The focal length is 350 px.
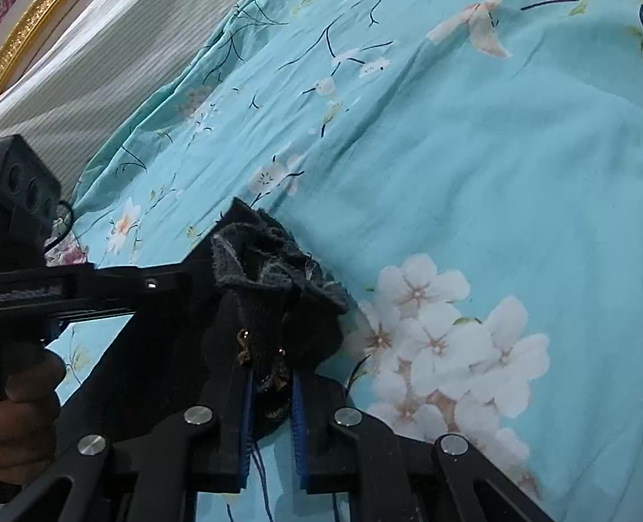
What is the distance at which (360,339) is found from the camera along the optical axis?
0.375 feet

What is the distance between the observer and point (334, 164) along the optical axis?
17.1 cm

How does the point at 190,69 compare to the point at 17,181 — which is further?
the point at 190,69

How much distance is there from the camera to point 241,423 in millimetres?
79

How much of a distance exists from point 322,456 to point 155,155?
0.583 m

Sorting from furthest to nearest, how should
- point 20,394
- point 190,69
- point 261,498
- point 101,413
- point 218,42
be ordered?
point 190,69 > point 218,42 > point 101,413 > point 20,394 > point 261,498

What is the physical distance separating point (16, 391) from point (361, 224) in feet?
0.631

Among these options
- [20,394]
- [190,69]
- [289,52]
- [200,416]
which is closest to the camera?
[200,416]

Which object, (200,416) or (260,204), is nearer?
(200,416)

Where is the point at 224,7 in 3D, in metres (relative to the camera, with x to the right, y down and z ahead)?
(-0.163, -0.481, 0.509)

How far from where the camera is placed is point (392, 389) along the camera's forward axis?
0.097 meters

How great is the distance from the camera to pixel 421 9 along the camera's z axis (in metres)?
0.212

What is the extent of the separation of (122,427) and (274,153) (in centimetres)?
20.5

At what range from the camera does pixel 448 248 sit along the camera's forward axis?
0.363ft

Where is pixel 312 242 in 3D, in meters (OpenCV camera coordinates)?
(-0.004, -0.008, 0.155)

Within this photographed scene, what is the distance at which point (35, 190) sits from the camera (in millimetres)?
130

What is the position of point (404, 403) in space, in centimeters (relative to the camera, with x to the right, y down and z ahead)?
(2.5, 4.0, 9.2)

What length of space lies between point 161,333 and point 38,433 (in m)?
0.098

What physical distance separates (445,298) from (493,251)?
0.021 metres

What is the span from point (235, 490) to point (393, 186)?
0.121 metres

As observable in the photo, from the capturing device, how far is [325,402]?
0.089 metres

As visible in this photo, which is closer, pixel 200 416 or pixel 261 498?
pixel 200 416

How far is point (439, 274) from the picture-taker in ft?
0.354
